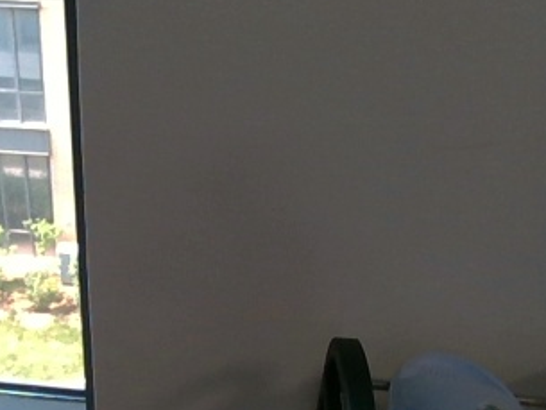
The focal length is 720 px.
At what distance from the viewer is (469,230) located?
1.688 feet

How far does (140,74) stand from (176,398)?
275 millimetres

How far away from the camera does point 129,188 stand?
1.624 feet

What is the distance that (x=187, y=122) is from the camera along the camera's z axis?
473 mm

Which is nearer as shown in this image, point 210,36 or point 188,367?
point 210,36

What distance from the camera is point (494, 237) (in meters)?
0.52

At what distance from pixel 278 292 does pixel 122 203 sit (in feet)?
0.44

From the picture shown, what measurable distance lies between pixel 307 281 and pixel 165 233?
10.9 centimetres

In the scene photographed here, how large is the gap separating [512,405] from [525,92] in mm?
191

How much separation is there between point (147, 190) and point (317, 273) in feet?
0.45

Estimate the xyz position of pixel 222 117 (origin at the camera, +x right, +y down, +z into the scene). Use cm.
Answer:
(-3.3, -5.6, 47.3)

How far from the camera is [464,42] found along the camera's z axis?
45.6 cm

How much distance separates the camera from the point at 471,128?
481 millimetres

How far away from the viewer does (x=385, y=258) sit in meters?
0.52

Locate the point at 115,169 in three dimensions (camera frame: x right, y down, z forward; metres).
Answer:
(-0.108, -0.025, 0.488)

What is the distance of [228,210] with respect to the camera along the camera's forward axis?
0.50 meters

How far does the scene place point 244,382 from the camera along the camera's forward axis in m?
0.57

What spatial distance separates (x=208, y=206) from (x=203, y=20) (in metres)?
0.13

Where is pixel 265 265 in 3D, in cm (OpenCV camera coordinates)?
(-0.6, 4.4, 52.4)
